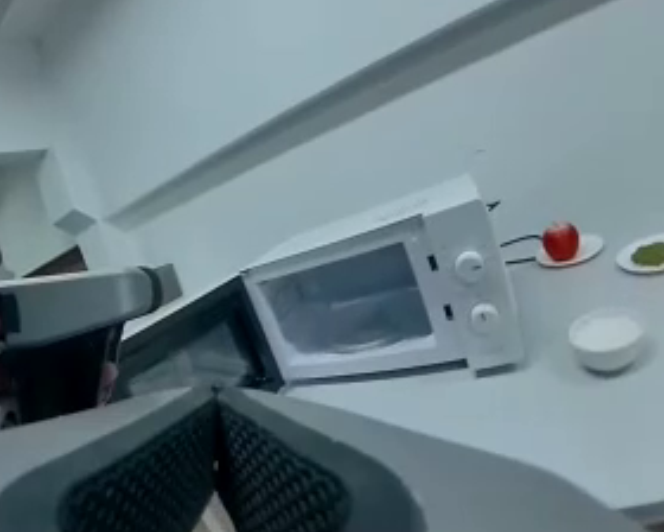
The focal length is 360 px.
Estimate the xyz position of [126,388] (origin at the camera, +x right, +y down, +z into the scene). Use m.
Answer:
(-0.264, 0.173, 0.419)

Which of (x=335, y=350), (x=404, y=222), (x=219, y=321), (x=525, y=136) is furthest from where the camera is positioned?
(x=525, y=136)

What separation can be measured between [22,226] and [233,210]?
2643 mm

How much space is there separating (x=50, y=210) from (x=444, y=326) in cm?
272.2

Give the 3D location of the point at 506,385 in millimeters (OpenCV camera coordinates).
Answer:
(245, 166, 498)

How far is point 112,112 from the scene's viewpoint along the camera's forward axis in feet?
5.948

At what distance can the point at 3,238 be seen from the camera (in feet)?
9.604

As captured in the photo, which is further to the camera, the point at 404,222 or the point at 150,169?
the point at 150,169

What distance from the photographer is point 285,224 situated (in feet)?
6.163

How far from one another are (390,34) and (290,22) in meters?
0.448

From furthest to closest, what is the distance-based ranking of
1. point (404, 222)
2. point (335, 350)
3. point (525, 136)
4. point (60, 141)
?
point (60, 141), point (525, 136), point (335, 350), point (404, 222)

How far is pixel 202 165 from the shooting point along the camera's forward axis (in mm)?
1827

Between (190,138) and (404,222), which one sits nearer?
(404,222)

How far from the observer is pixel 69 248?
2523mm

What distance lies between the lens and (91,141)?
194.6 cm

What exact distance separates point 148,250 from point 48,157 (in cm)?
102.3

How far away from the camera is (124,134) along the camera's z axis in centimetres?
184.0

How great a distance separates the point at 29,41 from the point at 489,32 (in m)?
3.015

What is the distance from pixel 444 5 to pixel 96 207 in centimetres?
238.9

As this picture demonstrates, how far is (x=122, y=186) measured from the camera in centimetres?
198.7

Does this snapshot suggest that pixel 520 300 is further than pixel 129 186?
No

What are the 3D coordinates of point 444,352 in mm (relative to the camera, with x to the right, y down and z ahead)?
(177, 134, 573)

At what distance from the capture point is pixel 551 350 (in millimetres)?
525
